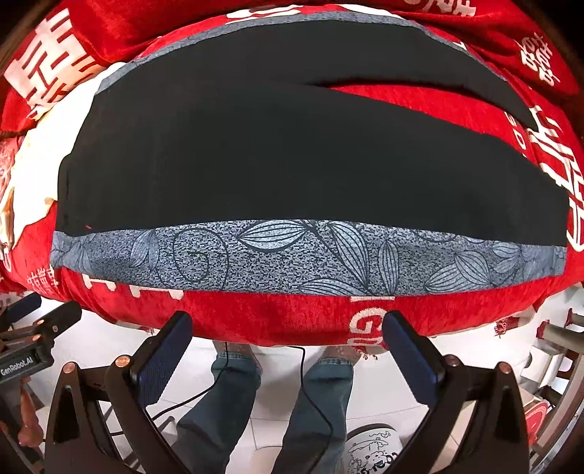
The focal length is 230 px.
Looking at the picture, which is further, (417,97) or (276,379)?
(276,379)

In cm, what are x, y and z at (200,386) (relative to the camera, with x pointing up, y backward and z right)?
(-51.2, -67.1, -32.4)

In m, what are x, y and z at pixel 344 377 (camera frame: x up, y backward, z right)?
(-0.330, -0.491, 0.143)

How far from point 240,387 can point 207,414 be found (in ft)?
0.441

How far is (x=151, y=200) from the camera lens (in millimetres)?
171

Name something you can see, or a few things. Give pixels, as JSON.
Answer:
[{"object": "grey leaf-print side band", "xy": [292, 259]}]

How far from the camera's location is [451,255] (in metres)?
0.149

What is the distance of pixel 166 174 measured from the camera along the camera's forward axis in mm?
170

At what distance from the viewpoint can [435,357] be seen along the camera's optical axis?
6.4 centimetres

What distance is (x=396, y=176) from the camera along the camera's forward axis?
0.148m

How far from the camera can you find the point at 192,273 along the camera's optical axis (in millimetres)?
174

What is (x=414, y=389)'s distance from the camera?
0.069 metres

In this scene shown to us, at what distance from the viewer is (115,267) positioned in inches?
7.17

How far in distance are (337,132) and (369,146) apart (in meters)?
0.027

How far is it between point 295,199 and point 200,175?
0.264ft

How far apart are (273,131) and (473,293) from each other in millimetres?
244

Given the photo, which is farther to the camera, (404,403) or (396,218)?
(404,403)
